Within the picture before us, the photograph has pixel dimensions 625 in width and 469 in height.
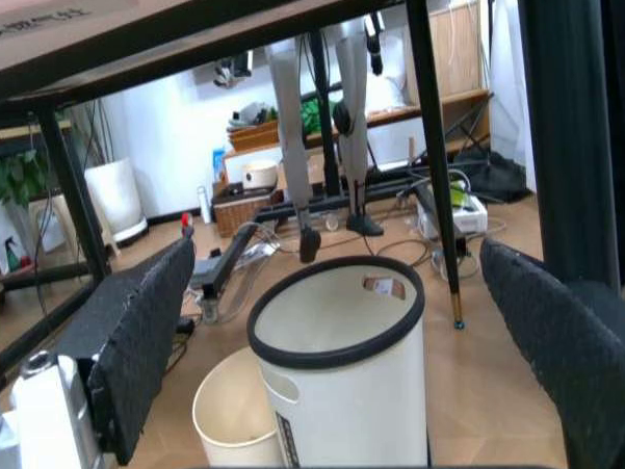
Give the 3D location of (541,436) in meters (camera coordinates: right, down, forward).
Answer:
(0.482, 0.320, 0.717)

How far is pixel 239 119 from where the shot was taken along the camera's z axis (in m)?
2.341

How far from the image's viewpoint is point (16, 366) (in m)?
1.353

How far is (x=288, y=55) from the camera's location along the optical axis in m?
1.064

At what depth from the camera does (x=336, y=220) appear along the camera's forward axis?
6.266 ft

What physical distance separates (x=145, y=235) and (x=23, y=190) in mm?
814

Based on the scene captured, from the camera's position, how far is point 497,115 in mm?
1997

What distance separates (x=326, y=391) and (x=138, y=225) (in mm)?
2703

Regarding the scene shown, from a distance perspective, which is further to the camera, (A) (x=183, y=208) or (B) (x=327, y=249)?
(A) (x=183, y=208)

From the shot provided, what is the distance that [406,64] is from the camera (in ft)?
7.418

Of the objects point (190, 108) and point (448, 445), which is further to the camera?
point (190, 108)

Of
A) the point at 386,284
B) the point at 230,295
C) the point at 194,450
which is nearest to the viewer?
the point at 386,284

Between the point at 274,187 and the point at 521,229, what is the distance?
1324 millimetres

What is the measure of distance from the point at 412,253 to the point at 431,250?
0.261 ft

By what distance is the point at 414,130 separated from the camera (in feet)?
7.361

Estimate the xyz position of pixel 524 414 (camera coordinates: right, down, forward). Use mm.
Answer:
(476, 303, 763)

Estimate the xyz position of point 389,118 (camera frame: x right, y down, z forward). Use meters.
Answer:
(0.476, -0.544, 2.136)

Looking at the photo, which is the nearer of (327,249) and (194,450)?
(194,450)

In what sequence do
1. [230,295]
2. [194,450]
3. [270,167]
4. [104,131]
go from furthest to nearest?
[104,131]
[270,167]
[230,295]
[194,450]

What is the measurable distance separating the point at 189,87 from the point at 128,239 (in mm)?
1003

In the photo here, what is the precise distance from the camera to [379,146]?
232.3cm

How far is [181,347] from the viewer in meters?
1.275

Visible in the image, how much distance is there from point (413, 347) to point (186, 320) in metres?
1.222
